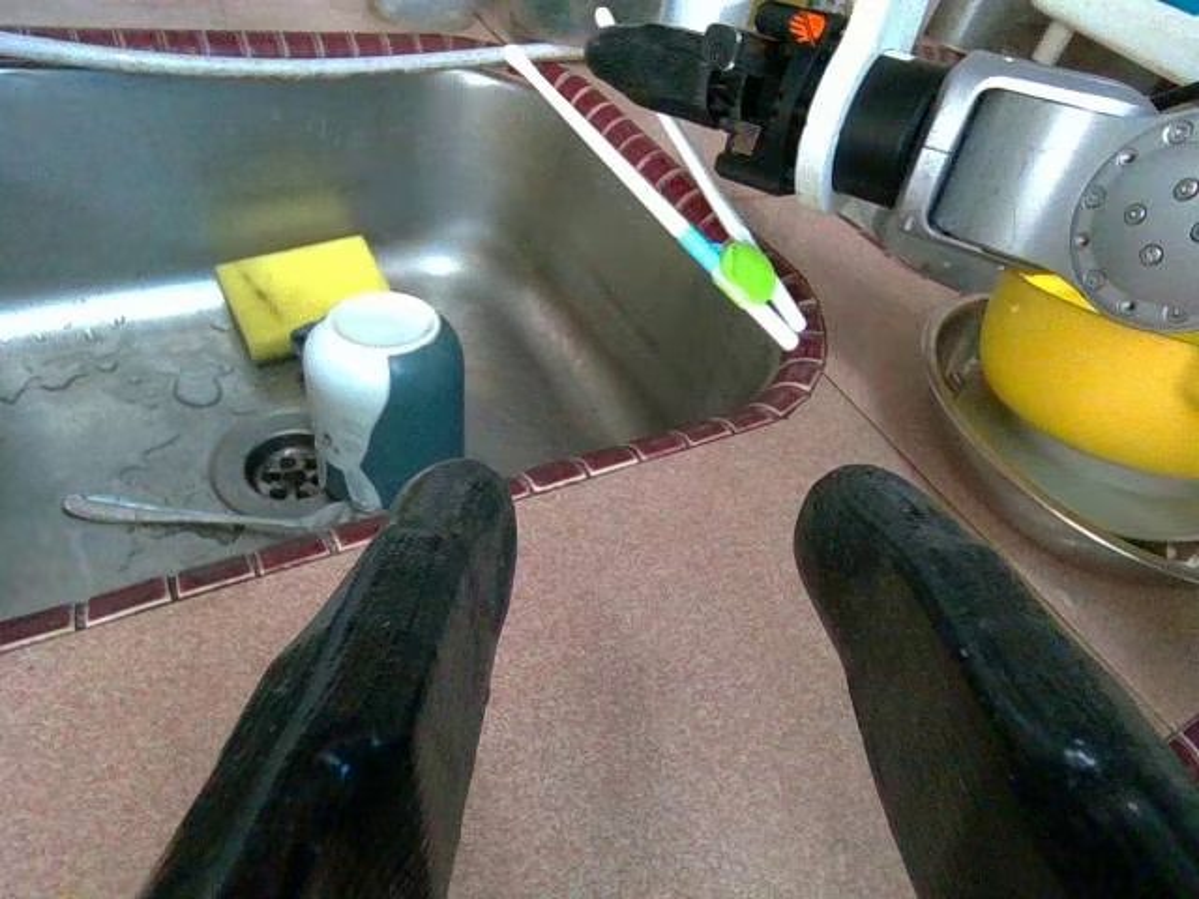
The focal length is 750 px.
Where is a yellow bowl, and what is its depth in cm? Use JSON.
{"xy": [1096, 384], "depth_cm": 23.1}
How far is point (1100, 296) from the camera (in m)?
0.217
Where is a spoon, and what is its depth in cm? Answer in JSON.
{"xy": [188, 515], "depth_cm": 37.1}
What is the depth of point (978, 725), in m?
0.062
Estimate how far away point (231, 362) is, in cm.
44.0
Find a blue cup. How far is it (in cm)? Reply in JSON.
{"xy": [386, 399], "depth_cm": 35.7}
